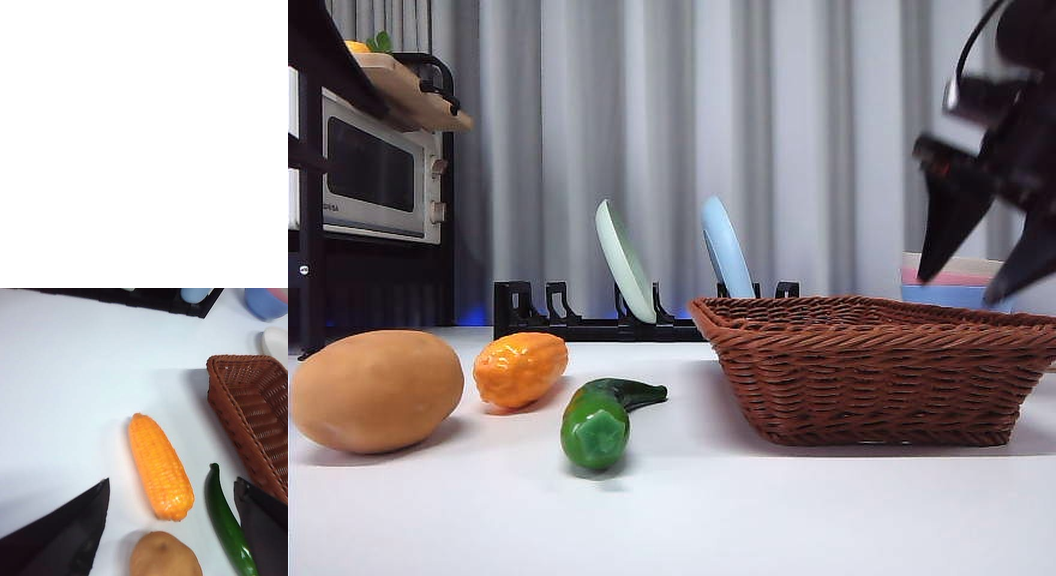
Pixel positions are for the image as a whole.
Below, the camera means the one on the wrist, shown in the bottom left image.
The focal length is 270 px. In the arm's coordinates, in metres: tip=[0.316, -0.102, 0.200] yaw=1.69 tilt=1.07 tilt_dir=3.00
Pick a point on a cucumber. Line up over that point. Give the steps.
Cucumber: pixel (228, 523)
Going straight down, the gripper lands at: (92, 563)
Gap right in the image ≈ 0.138 m
Gap up in the image ≈ 0.048 m
Image right, in the arm's axes = (cos(yaw), sin(yaw)) = (cos(1.69), sin(1.69)) = (-0.119, 0.993)
Image up, in the arm's axes = (-sin(yaw), cos(yaw)) = (-0.993, -0.119)
Move = gap right * image right + gap up * image up = 0.138 * (-0.119, 0.993) + 0.048 * (-0.993, -0.119) = (-0.064, 0.131) m
Goal = tip + move = (0.316, -0.102) + (-0.064, 0.131) = (0.252, 0.029) m
Length of the move = sqrt((-0.064)^2 + 0.131^2) = 0.146 m
Lined up to begin with (within 0.02 m)? 0.146 >= 0.02, so no
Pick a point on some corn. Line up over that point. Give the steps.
Corn: pixel (159, 465)
Going straight down, the gripper lands at: (92, 563)
Gap right in the image ≈ 0.039 m
Gap up in the image ≈ 0.082 m
Image right, in the arm's axes = (cos(yaw), sin(yaw)) = (cos(1.69), sin(1.69)) = (-0.119, 0.993)
Image up, in the arm's axes = (-sin(yaw), cos(yaw)) = (-0.993, -0.119)
Move = gap right * image right + gap up * image up = 0.039 * (-0.119, 0.993) + 0.082 * (-0.993, -0.119) = (-0.086, 0.029) m
Goal = tip + move = (0.316, -0.102) + (-0.086, 0.029) = (0.230, -0.073) m
Length of the move = sqrt((-0.086)^2 + 0.029^2) = 0.091 m
Lined up to begin with (within 0.02 m)? 0.091 >= 0.02, so no
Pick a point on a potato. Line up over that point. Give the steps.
Potato: pixel (165, 554)
Going straight down, the gripper lands at: (92, 563)
Gap right in the image ≈ 0.046 m
Gap up in the image ≈ -0.002 m
Image right, in the arm's axes = (cos(yaw), sin(yaw)) = (cos(1.69), sin(1.69)) = (-0.119, 0.993)
Image up, in the arm's axes = (-sin(yaw), cos(yaw)) = (-0.993, -0.119)
Move = gap right * image right + gap up * image up = 0.046 * (-0.119, 0.993) + (-0.002) * (-0.993, -0.119) = (-0.003, 0.046) m
Goal = tip + move = (0.316, -0.102) + (-0.003, 0.046) = (0.313, -0.056) m
Length of the move = sqrt((-0.003)^2 + 0.046^2) = 0.046 m
Lined up to begin with (within 0.02 m)? 0.046 >= 0.02, so no
